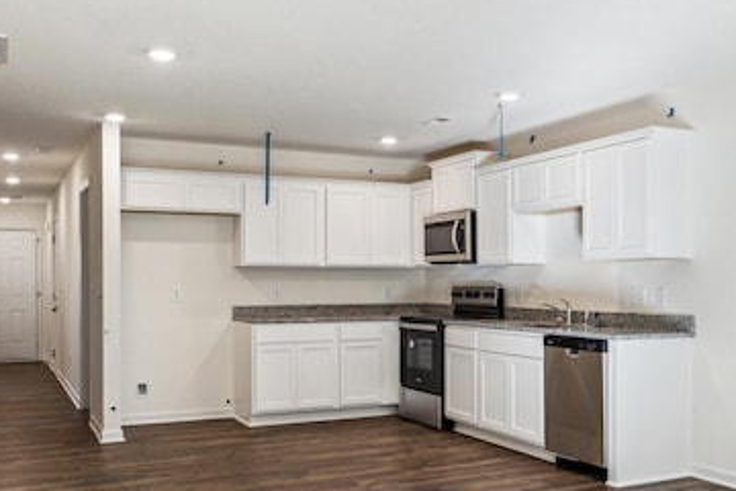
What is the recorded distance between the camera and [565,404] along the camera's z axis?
5.00 meters

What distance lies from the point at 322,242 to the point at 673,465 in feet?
12.0

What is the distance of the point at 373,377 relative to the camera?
23.2 ft

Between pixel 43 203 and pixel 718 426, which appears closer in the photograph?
pixel 718 426

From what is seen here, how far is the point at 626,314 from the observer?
5374mm

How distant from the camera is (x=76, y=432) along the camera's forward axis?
6.54 metres

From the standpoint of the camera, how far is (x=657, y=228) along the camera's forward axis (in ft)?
15.9

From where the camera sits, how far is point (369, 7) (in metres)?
3.68

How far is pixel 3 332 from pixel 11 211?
1.87 m

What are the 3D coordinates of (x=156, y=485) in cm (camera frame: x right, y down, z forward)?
(-125, 143, 476)

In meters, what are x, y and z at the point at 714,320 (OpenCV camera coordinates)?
(2.10, 0.45, 4.72)

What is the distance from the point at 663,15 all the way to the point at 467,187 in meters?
3.18

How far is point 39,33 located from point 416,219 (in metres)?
4.13

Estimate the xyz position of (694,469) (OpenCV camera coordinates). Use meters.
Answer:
(2.03, 1.39, 4.82)

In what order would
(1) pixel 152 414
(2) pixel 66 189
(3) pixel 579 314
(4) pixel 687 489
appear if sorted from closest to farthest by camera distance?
(4) pixel 687 489, (3) pixel 579 314, (1) pixel 152 414, (2) pixel 66 189

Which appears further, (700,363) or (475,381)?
(475,381)

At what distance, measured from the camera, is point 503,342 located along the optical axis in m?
5.70

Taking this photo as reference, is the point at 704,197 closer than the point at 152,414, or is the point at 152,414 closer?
the point at 704,197

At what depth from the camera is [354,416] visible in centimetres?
711

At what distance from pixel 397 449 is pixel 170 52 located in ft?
10.2

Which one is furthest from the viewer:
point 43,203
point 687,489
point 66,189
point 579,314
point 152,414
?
point 43,203

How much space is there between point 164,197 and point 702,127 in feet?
13.8

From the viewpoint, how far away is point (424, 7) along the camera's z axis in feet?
12.0
